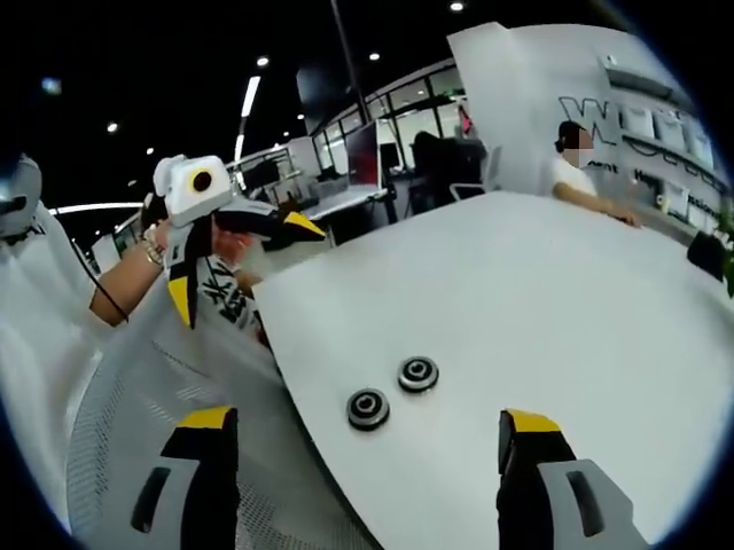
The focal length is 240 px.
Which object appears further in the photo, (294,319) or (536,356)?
(294,319)

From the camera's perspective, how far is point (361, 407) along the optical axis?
0.711ft

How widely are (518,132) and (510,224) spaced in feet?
5.825

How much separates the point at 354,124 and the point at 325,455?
15.902 ft

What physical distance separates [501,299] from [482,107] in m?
2.351

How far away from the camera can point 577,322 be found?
0.250 m

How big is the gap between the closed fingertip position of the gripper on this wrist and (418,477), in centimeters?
10.9

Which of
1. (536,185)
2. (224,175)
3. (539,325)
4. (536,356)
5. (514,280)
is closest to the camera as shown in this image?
(224,175)

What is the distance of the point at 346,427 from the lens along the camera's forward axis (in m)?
0.218

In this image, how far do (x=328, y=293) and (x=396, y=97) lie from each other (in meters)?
3.971

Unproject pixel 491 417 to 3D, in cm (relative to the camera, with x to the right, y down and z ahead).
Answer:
(11.8, 12.1, 19.0)

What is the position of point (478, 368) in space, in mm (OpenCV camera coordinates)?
(123, 86, 245)

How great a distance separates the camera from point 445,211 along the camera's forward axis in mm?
815

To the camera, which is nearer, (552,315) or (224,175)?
(224,175)

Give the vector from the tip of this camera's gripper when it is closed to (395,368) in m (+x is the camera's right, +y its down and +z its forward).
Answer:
(0.026, 0.028, 0.150)

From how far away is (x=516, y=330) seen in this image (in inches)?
10.85

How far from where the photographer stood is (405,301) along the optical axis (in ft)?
1.270

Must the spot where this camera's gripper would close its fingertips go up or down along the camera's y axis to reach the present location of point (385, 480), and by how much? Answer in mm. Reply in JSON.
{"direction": "down", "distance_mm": 101}

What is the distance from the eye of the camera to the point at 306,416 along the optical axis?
0.776 ft

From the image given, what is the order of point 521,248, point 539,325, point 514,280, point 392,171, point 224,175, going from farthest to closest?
point 392,171 > point 521,248 > point 514,280 > point 539,325 > point 224,175

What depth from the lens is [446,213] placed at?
78.1 centimetres

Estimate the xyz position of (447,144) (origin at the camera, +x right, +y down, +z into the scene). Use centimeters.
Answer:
(73.0, -137.1, 187.7)

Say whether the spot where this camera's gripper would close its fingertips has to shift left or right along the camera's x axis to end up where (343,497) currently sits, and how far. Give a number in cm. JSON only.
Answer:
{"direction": "left", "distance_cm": 2.8}

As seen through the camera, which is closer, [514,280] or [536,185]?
[514,280]

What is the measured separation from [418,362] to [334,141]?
16.877 feet

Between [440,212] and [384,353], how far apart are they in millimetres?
665

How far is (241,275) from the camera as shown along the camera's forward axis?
0.773 m
